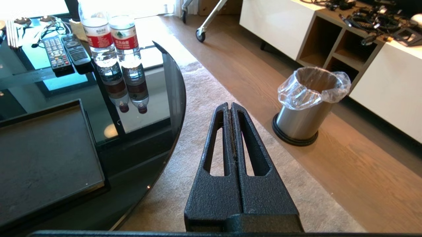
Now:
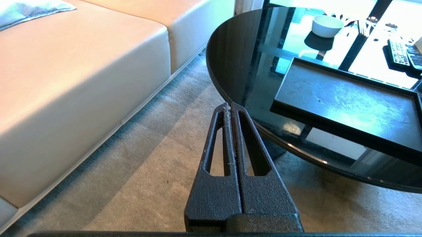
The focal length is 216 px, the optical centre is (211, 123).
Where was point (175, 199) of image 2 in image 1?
hidden
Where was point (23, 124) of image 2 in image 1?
out of view
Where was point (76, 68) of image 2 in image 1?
out of view
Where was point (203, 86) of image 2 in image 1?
hidden
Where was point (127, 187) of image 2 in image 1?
hidden
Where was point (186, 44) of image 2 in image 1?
hidden
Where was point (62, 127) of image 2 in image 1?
out of view
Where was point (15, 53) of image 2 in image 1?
out of view
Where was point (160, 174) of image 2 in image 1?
hidden
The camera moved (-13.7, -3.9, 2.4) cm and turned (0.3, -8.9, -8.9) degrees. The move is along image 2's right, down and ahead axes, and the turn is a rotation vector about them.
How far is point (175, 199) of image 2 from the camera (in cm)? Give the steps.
In image 1: hidden, so can't triangulate
Estimated depth ≈ 81.9 cm
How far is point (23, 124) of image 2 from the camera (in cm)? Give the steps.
In image 1: out of view, so can't triangulate
Estimated depth ≈ 51.5 cm
